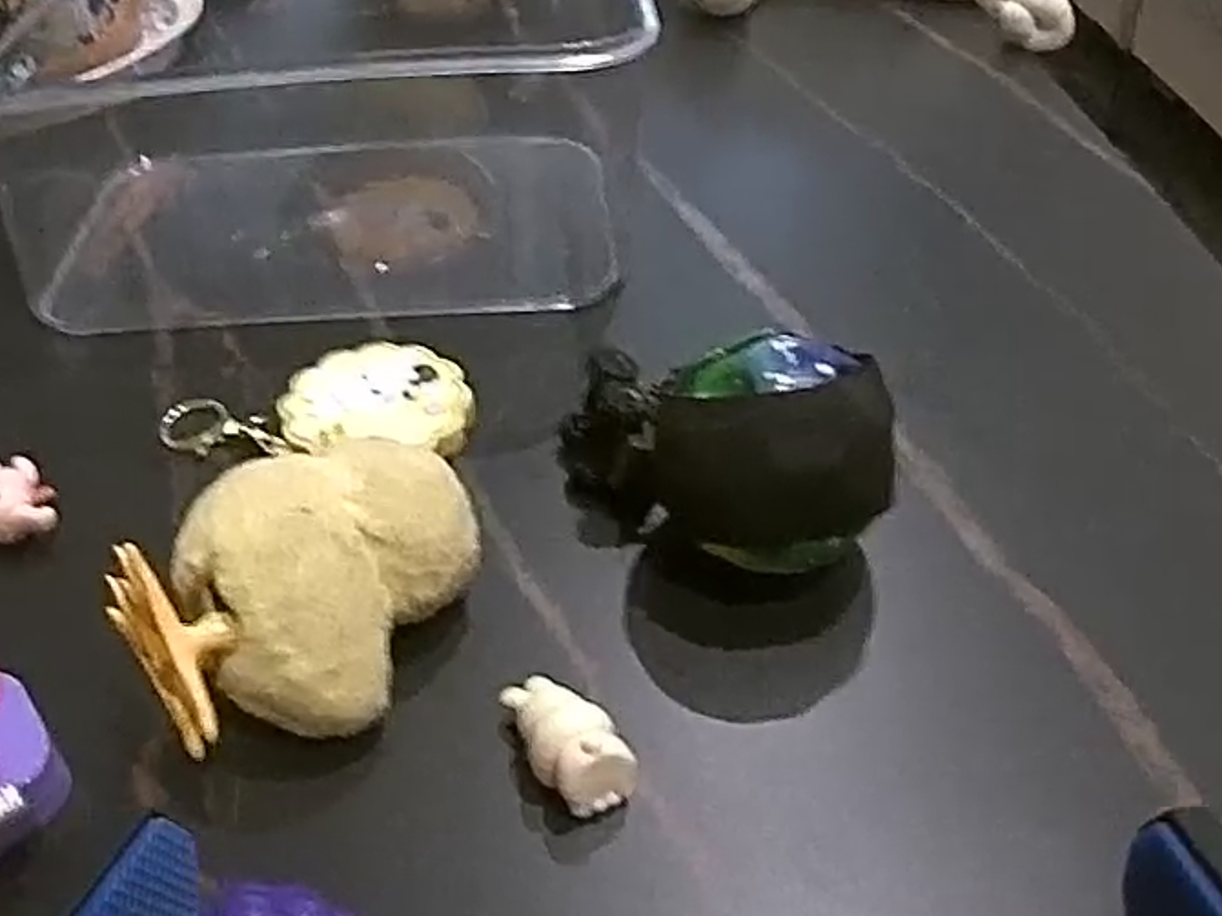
- If the camera swivels sideways, in which direction, left or right, is the tan plush at pixel (345,545) lost before it is ever centred?
- Right.
- Which way should the tan plush at pixel (345,545) slide to reach the farther side edge of the photo, right or left?
- Right.
